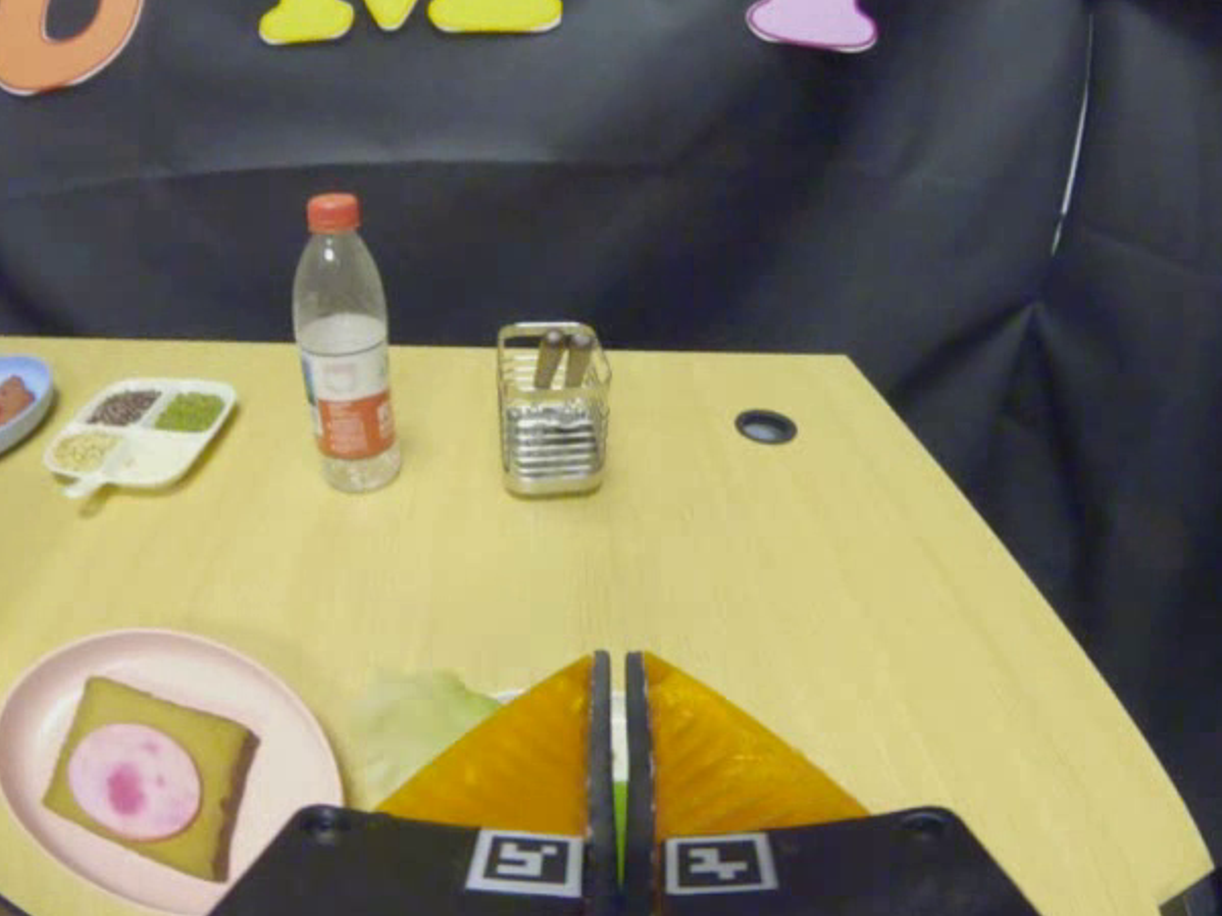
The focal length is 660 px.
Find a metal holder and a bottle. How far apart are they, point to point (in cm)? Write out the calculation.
Metal holder: pixel (553, 411), depth ≈ 45.0 cm
Bottle: pixel (343, 358), depth ≈ 39.7 cm
Offset in the image plane ≈ 14.0 cm
Depth offset = 45.0 - 39.7 = 5.3 cm
Total distance = √(offset in the image plane² + depth offset²) = √(14.0² + 5.3²) = 15.0 cm
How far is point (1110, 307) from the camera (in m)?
0.687
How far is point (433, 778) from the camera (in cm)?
8.4
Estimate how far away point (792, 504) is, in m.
0.488
